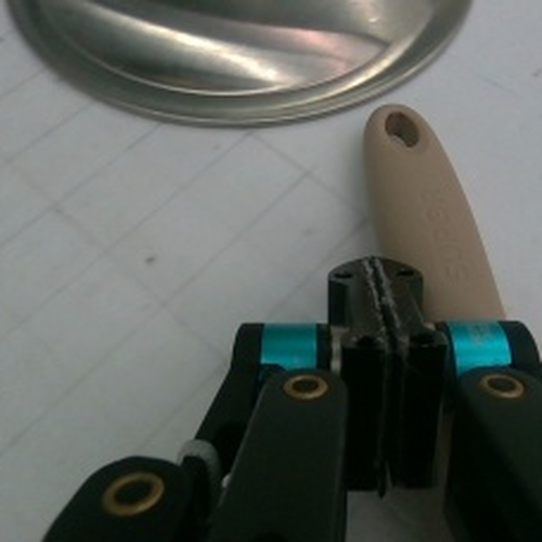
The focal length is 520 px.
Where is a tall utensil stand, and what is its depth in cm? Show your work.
Position in the image: (241, 46)
Edges: (46, 62), (429, 62)
Size in pixels = 429 - 46 = 383 px
Actual size ≈ 10.7 cm
Distance = focal length × actual size / size in pixels = 520 × 10.7 / 383 = 14.5 cm
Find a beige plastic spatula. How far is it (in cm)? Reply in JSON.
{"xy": [431, 203], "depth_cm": 9.7}
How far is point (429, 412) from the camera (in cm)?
7.2
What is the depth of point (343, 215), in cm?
12.6
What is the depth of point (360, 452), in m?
0.073
